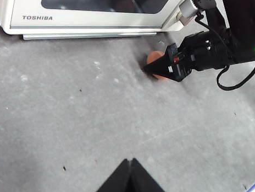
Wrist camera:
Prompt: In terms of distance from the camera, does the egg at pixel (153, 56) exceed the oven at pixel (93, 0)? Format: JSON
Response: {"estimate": true}

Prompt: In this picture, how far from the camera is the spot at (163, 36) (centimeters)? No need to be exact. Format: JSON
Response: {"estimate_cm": 58}

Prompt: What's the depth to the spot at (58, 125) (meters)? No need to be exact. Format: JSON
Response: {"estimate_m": 0.34}

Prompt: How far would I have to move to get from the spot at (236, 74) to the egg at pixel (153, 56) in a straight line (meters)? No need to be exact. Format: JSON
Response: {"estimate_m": 0.29}

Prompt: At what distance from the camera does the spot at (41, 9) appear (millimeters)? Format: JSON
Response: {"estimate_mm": 336}

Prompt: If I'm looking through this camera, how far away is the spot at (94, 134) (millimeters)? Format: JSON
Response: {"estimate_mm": 354}

